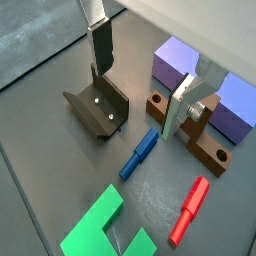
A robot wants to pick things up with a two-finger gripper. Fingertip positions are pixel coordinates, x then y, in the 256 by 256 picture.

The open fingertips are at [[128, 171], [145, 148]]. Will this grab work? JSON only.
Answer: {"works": false, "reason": "too_narrow"}

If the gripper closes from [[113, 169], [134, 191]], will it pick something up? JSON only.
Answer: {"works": false, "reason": "off_balance"}

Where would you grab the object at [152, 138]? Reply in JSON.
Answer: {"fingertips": [[130, 146], [147, 165]]}

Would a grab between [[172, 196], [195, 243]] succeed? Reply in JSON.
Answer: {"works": true}

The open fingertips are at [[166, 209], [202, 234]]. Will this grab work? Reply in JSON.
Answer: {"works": true}

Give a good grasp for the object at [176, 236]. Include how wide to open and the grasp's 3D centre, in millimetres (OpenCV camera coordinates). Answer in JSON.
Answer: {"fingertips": [[177, 199], [200, 223]], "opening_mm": 44, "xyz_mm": [108, 107, 264]}

